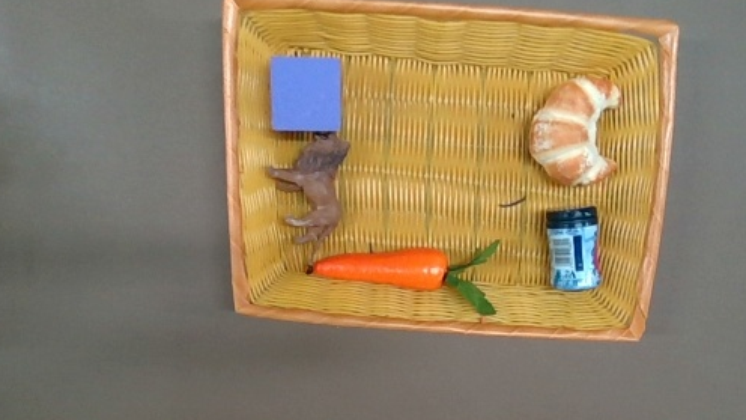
Is the brown toy animal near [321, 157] on the right-hand or left-hand side of the yellow tray near [447, 85] in this picture?
Answer: left
Would you say the yellow tray near [447, 85] is narrower than 0.19 metres?
Answer: no
Which way, up or down in the image, would the yellow tray near [447, 85] have to slide to end up at the brown toy animal?
Answer: down
To reach the orange carrot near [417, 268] in this image, which way should the brown toy animal go vertically?
Answer: down
